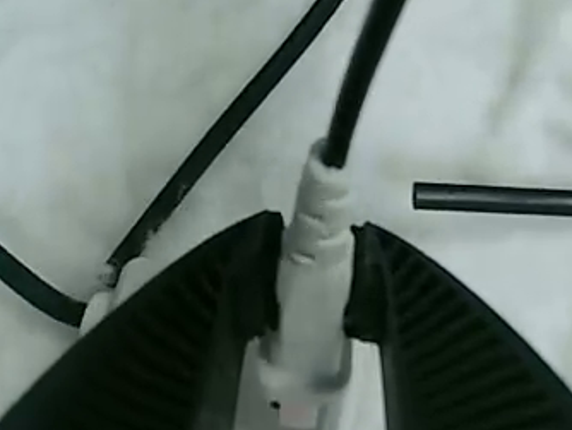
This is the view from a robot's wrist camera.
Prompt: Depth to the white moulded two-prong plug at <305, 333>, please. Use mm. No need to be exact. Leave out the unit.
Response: 129

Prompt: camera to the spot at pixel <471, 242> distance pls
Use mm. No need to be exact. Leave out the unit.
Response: 157

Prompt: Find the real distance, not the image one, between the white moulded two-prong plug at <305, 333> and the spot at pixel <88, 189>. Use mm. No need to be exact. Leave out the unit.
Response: 77

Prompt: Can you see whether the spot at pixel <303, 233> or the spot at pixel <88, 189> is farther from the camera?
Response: spot at pixel <88, 189>

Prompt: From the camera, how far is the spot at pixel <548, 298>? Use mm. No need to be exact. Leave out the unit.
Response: 151

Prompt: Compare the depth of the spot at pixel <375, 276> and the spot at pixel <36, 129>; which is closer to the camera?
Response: spot at pixel <375, 276>

